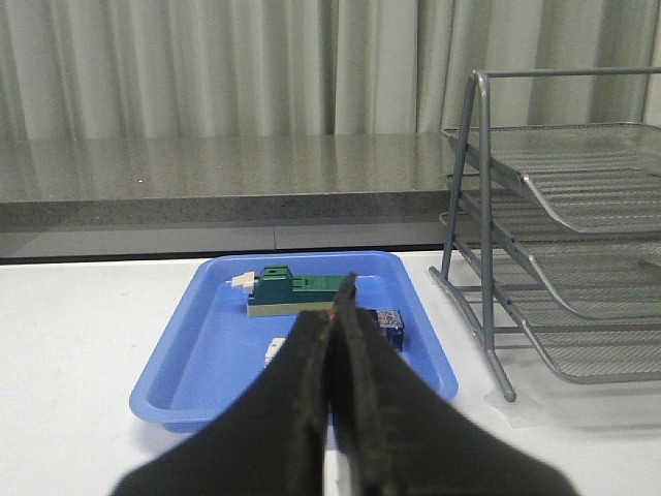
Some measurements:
The surface at (457, 197) sits deeper in the scene than the surface at (486, 337), by 9 centimeters.
The blue tray near (186, 363) appears at a camera distance of 47 centimeters.
Of the two, the surface at (562, 23) and the surface at (573, 138), the one nearest the camera is the surface at (573, 138).
